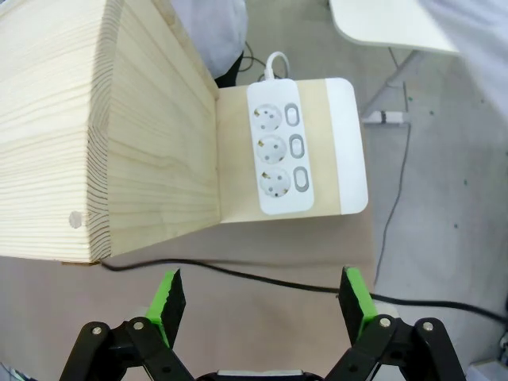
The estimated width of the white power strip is 3 inches.
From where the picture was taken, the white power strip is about 14 inches away.
